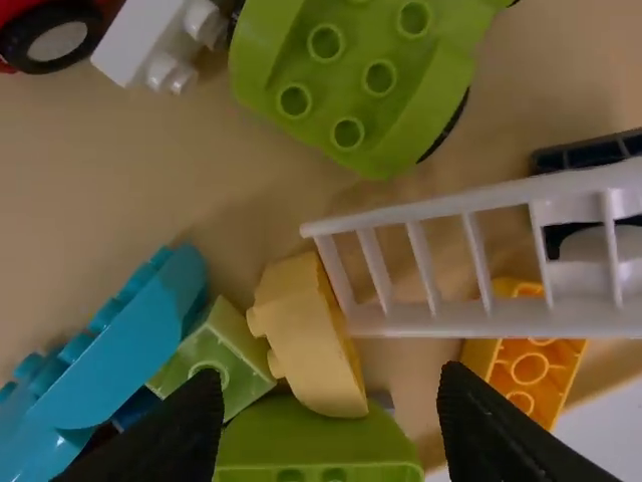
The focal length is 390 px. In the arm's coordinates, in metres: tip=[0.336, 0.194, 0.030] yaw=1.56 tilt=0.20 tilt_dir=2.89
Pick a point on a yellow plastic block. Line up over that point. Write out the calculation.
Yellow plastic block: pixel (295, 311)
Spot straight below the gripper: (327, 333)
Gap right in the image ≈ -0.009 m
Gap up in the image ≈ 0.007 m
Image right, in the arm's axes = (cos(yaw), sin(yaw)) = (cos(1.56), sin(1.56)) = (0.011, 1.000)
Image up, in the arm's axes = (-sin(yaw), cos(yaw)) = (-1.000, 0.011)
Move = gap right * image right + gap up * image up = -0.009 * (0.011, 1.000) + 0.007 * (-1.000, 0.011) = (-0.007, -0.009) m
Goal = tip + move = (0.336, 0.194) + (-0.007, -0.009) = (0.329, 0.185) m
Distance to move = sqrt((-0.007)^2 + (-0.009)^2) = 0.011 m
Lined up to begin with (within 0.02 m)? 0.011 < 0.02, so yes
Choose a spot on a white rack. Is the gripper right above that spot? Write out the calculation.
White rack: pixel (594, 281)
Spot straight below the gripper: (327, 333)
Gap right in the image ≈ 0.072 m
Gap up in the image ≈ 0.021 m
Image right, in the arm's axes = (cos(yaw), sin(yaw)) = (cos(1.56), sin(1.56)) = (0.011, 1.000)
Image up, in the arm's axes = (-sin(yaw), cos(yaw)) = (-1.000, 0.011)
Move = gap right * image right + gap up * image up = 0.072 * (0.011, 1.000) + 0.021 * (-1.000, 0.011) = (-0.020, 0.072) m
Goal = tip + move = (0.336, 0.194) + (-0.020, 0.072) = (0.316, 0.266) m
Distance to move = sqrt((-0.020)^2 + 0.072^2) = 0.075 m
Lined up (within 0.02 m)? 0.075 >= 0.02, so no
